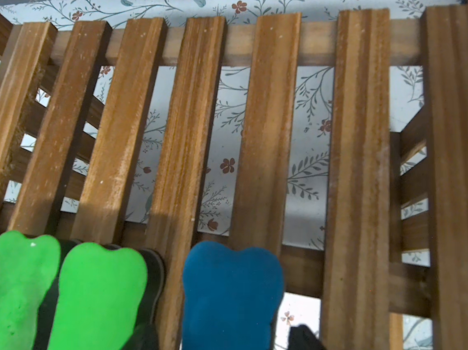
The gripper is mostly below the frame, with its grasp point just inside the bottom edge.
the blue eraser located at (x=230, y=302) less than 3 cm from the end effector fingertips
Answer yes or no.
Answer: yes
